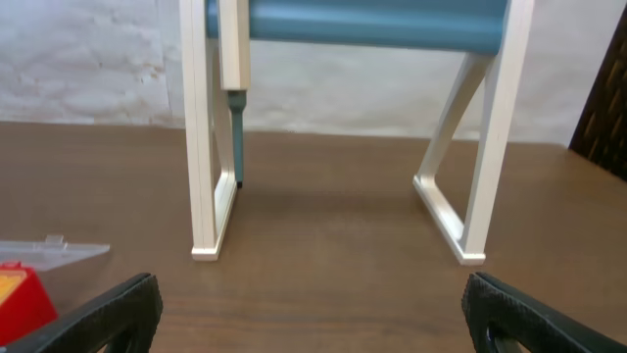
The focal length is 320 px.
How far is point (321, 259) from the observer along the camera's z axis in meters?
0.341

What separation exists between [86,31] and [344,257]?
55.7cm

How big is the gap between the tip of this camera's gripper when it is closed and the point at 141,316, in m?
0.049

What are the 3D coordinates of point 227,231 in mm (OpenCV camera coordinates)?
(-97, 61, 370)

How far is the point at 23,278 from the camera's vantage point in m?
0.223

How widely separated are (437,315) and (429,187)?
0.198m

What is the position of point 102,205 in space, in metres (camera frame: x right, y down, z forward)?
(-0.261, 0.033, 0.398)

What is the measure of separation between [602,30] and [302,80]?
54.0 centimetres

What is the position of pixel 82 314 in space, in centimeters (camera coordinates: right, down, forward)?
(-5.0, 3.0, 7.0)

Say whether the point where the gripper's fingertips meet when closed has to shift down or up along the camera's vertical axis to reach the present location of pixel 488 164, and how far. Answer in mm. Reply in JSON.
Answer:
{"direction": "up", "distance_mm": 44}

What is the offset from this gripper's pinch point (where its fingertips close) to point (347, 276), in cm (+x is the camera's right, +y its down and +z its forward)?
(3.6, 6.8, 22.4)

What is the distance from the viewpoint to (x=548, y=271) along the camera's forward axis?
0.344m

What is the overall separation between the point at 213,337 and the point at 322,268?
122mm

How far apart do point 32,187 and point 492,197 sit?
0.557 m

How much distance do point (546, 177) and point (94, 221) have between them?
0.660 meters

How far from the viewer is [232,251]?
1.128 ft

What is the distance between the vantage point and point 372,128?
631 mm

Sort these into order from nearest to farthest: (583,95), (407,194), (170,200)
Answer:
(170,200) → (407,194) → (583,95)

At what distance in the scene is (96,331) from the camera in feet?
0.236

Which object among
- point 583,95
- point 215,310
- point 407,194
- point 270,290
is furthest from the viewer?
point 583,95

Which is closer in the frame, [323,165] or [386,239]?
[386,239]

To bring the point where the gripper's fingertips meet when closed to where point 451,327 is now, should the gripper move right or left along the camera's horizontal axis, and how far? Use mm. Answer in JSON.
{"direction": "right", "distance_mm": 122}

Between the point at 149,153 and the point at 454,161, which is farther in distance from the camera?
the point at 454,161

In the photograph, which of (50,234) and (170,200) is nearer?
(50,234)

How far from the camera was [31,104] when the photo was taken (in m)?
0.583

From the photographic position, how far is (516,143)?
0.645 m

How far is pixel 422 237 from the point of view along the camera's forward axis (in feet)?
1.248
